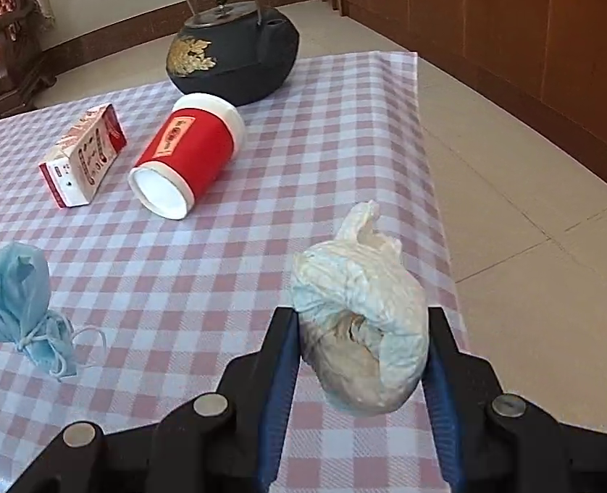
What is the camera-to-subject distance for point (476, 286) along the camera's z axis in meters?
0.789

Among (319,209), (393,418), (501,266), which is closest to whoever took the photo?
(393,418)

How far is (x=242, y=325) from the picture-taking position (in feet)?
0.806

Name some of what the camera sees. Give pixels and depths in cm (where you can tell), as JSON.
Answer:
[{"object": "mask", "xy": [13, 297], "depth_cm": 18.1}, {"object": "crumpled white wad", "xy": [362, 322]}]

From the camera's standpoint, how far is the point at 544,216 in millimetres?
881

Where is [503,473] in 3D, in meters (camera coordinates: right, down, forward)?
(0.033, 0.041, 0.065)

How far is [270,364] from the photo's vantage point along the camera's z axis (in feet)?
0.317

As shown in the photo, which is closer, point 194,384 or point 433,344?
point 433,344

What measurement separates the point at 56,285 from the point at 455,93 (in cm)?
136.3

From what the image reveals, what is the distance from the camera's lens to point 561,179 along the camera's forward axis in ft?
3.153

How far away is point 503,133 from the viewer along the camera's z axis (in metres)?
1.135

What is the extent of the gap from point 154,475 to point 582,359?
2.507 ft

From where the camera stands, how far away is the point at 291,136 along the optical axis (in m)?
0.387

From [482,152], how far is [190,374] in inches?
41.62

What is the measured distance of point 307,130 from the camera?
0.389m

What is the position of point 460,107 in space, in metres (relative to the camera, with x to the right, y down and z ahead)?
(0.484, -0.430, 1.274)

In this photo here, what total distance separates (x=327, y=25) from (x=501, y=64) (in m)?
1.216

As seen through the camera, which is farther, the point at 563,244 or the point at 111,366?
the point at 563,244
